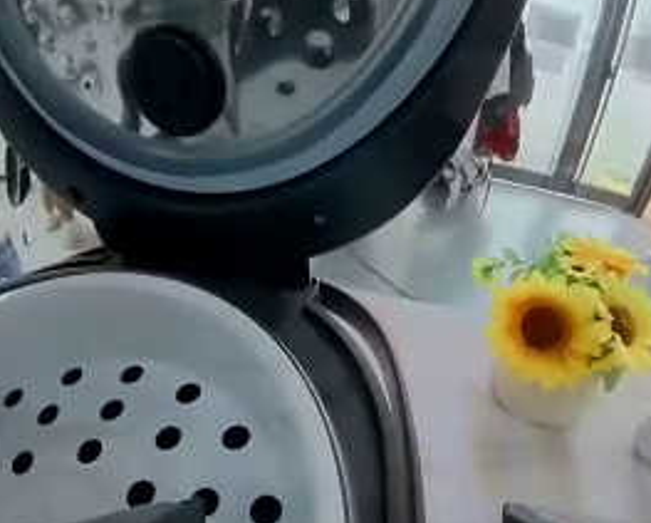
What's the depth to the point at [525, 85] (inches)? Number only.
89.8
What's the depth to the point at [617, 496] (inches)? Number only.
9.1
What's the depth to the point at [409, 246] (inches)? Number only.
81.2
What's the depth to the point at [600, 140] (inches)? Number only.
106.2
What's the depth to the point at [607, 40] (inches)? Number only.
91.1
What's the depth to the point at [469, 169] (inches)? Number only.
102.7
